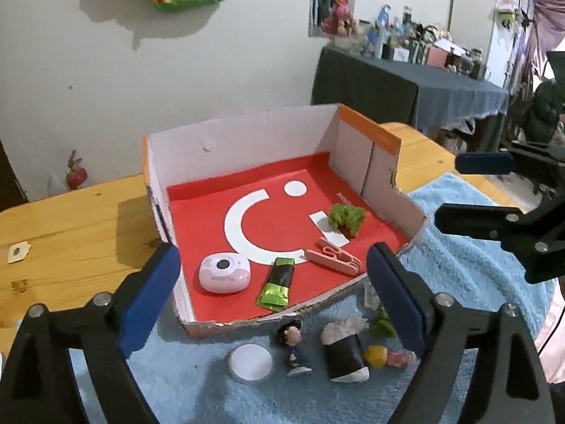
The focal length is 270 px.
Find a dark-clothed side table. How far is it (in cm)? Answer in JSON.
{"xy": [402, 90], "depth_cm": 89.4}
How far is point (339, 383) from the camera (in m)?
0.17
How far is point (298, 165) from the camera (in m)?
0.41
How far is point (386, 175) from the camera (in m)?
0.32
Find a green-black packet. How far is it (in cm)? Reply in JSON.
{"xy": [277, 283], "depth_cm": 23.9}
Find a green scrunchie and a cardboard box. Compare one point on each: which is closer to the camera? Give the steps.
Green scrunchie: pixel (346, 217), depth ≈ 30.5 cm
Cardboard box: pixel (238, 142), depth ≈ 35.3 cm
Compare the depths: 30.5 < 35.3
Closer: green scrunchie
